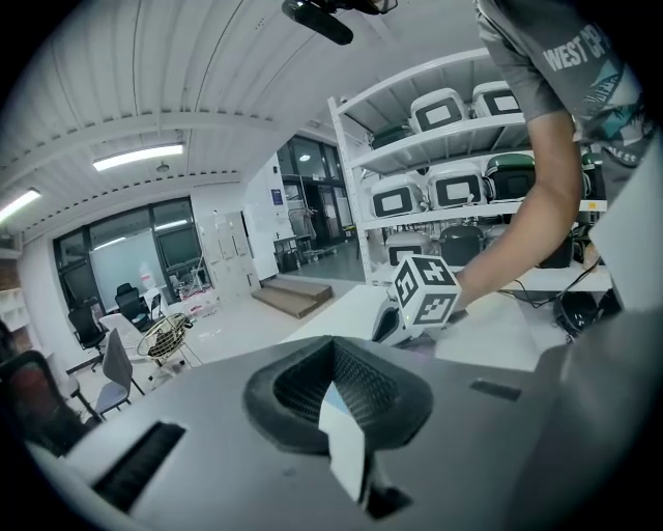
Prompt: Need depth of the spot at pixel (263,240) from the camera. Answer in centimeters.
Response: around 338.0 cm

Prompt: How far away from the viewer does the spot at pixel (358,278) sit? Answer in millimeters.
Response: around 2161 mm

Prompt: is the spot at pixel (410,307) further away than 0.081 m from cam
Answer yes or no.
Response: yes

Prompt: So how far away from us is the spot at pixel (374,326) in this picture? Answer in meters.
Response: around 0.302 m

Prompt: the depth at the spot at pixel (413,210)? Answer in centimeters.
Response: around 80.9 cm

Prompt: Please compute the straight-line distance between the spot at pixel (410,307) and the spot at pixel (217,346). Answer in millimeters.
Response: around 2336 mm

